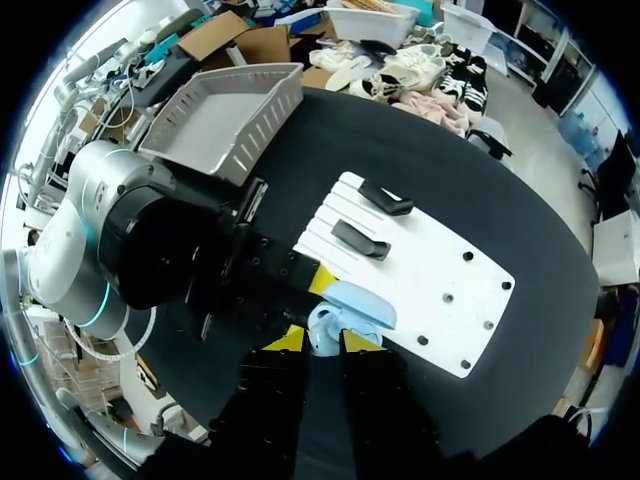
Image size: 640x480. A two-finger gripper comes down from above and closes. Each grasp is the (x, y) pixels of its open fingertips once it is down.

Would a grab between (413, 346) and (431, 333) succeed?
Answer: Yes

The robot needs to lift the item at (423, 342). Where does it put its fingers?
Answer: [[422, 327], [423, 351]]

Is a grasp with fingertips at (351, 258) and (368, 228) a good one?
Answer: Yes

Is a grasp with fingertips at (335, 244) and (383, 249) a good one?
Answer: No

